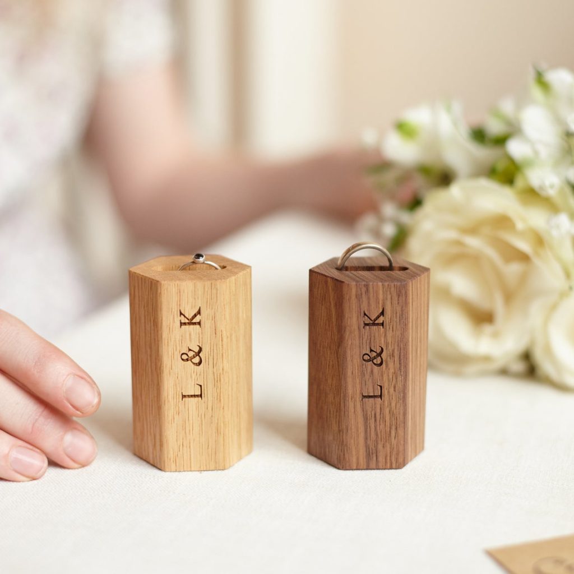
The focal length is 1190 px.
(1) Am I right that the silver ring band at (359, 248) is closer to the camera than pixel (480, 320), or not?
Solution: Yes.
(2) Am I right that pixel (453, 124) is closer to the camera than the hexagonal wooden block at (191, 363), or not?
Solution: No.
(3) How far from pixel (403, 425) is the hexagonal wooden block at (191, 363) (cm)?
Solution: ~7.9 cm.
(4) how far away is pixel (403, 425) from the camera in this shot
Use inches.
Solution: ~16.7 in.
